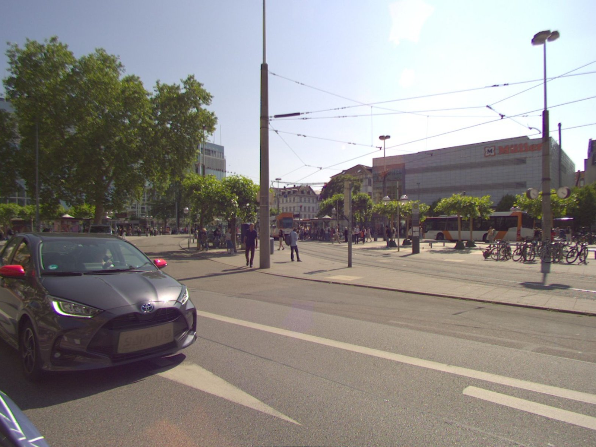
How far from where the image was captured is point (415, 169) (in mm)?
68408

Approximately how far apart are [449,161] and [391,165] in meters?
10.5

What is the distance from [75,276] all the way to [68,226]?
4618cm

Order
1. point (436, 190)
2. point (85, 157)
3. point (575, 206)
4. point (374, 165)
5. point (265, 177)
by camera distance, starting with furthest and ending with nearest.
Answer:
1. point (374, 165)
2. point (436, 190)
3. point (85, 157)
4. point (575, 206)
5. point (265, 177)

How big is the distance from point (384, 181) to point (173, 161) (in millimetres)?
23617

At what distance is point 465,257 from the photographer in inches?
952

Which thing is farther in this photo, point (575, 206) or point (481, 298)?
point (575, 206)

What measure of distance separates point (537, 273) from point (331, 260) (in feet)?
36.7

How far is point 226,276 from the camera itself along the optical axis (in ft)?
46.6

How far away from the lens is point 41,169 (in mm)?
33130

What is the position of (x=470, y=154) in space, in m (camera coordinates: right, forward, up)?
(29.35, 62.98, 11.33)

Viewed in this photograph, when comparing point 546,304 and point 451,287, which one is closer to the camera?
point 546,304

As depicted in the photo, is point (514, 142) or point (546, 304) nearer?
point (546, 304)

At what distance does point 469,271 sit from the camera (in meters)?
16.5

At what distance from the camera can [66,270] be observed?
5908 millimetres

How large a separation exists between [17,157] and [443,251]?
38.1 meters

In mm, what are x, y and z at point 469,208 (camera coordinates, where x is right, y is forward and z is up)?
(12349, 26595, 1062)

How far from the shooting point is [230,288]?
37.0 feet

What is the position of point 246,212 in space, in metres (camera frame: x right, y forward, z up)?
(-3.66, 26.51, 0.77)

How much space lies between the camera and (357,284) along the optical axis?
1197cm

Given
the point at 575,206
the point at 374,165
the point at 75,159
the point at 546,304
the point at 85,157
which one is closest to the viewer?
the point at 546,304

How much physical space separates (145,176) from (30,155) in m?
10.9

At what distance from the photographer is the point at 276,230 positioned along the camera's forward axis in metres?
51.0
